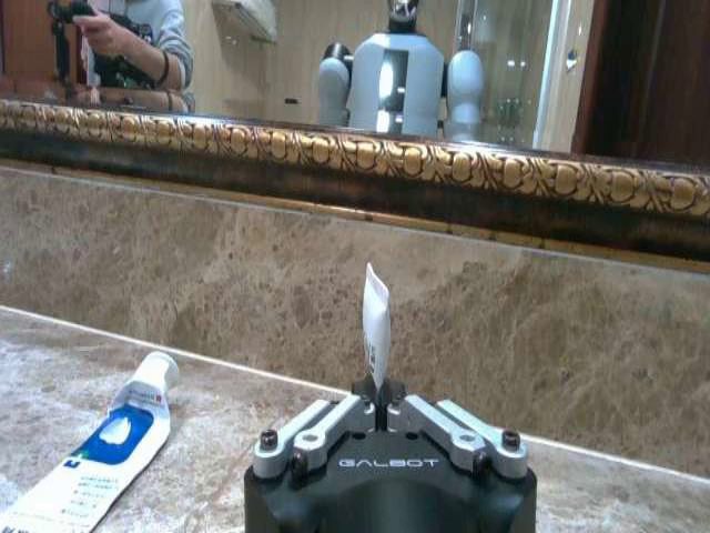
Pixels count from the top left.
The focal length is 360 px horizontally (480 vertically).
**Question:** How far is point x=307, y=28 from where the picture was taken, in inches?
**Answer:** Point x=307, y=28 has a depth from the camera of 105.3 inches.

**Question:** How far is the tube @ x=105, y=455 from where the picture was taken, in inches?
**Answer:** The tube @ x=105, y=455 has a depth from the camera of 9.0 inches.

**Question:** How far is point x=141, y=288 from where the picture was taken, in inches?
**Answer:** Point x=141, y=288 has a depth from the camera of 14.8 inches.

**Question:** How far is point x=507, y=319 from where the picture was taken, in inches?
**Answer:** Point x=507, y=319 has a depth from the camera of 12.1 inches.

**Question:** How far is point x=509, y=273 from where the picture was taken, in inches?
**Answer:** Point x=509, y=273 has a depth from the camera of 12.0 inches.

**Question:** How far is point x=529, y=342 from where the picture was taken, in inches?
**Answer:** Point x=529, y=342 has a depth from the camera of 12.0 inches.

